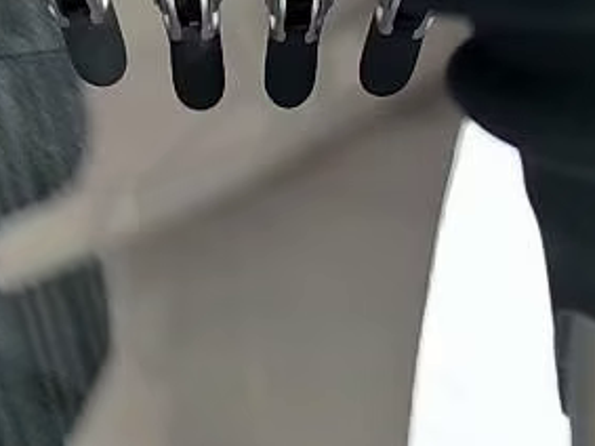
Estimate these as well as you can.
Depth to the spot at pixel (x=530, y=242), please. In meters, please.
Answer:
Maybe 0.164 m.
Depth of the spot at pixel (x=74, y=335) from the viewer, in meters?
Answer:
Approximately 0.591 m.
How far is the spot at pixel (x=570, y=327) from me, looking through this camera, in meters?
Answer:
That's 0.070 m.
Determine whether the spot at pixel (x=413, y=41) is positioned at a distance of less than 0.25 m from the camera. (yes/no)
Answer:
yes
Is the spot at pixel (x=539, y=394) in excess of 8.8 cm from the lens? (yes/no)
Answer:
yes
